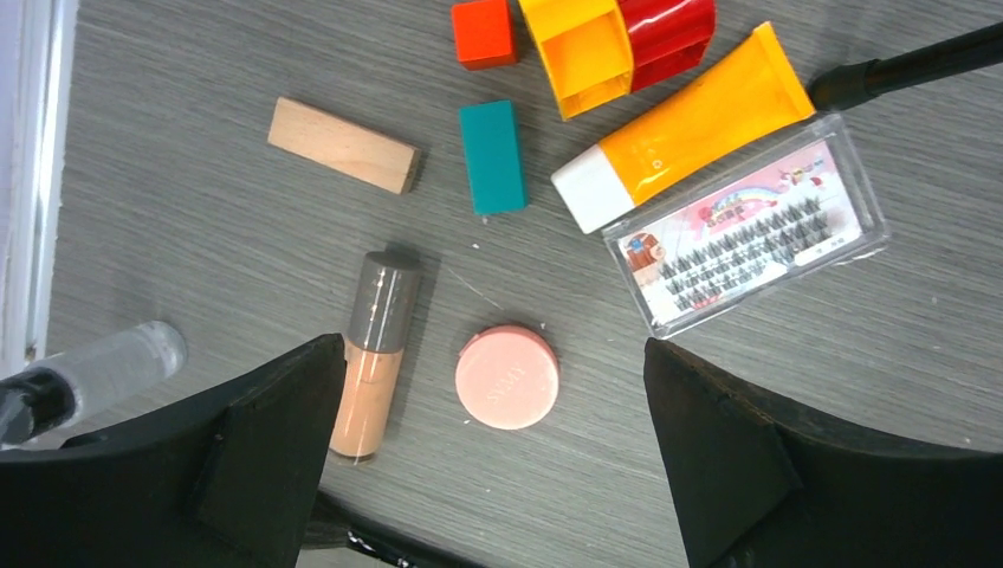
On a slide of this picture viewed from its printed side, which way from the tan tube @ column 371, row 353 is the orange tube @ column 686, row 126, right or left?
Right
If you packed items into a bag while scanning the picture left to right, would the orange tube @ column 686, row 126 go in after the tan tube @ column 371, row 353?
Yes
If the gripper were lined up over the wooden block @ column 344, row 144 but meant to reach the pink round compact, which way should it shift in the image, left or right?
Right
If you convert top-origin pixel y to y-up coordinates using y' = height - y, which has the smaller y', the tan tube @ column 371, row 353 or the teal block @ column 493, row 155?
The tan tube
